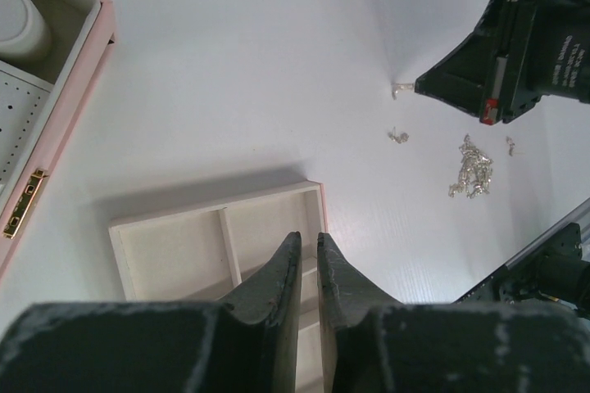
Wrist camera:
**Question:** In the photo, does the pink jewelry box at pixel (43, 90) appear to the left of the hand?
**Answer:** Yes

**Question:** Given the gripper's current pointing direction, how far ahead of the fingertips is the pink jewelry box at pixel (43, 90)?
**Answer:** The fingertips would draw level with the pink jewelry box at pixel (43, 90) after a forward move of 71 mm.

